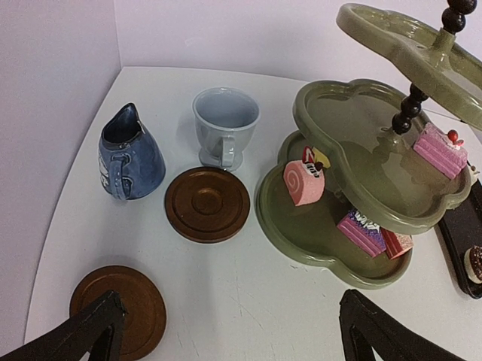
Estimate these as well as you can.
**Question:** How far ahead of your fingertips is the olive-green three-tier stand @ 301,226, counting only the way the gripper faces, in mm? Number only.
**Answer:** 201

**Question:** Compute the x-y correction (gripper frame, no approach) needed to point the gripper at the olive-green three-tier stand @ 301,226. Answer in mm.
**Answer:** right: 87, down: 108

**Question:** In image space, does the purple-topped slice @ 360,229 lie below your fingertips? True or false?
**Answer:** false

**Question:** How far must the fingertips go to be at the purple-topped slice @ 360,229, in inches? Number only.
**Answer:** 10.6

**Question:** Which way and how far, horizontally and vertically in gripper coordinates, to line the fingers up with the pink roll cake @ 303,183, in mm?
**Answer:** right: 88, down: 56

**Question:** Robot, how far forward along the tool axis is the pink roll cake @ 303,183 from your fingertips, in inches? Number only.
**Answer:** 8.7

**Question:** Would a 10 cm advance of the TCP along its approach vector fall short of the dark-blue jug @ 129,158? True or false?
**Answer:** true

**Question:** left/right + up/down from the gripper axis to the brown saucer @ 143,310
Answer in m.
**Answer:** left: 0.096, down: 0.141

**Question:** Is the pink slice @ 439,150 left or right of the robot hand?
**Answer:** right

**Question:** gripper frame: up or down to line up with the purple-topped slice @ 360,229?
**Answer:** down

